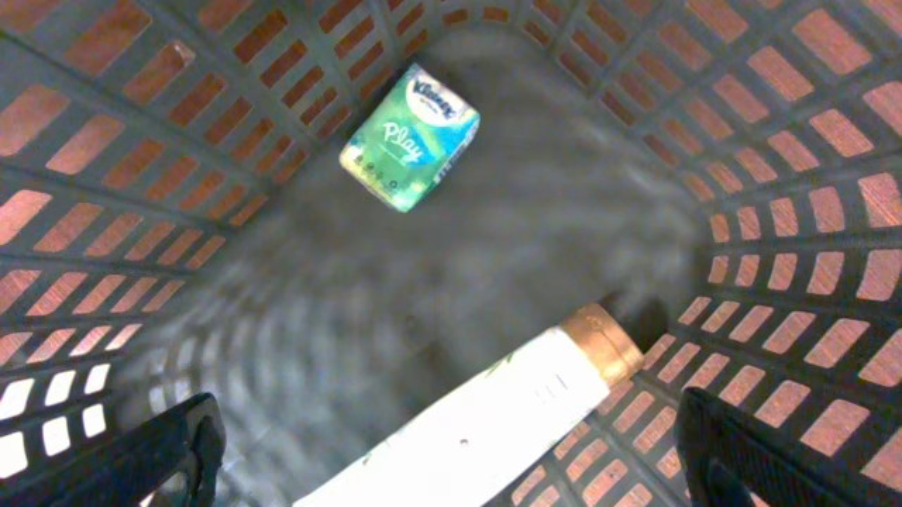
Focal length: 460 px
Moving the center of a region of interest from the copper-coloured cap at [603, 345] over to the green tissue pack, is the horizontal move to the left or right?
left
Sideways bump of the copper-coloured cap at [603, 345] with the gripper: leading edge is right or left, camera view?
right
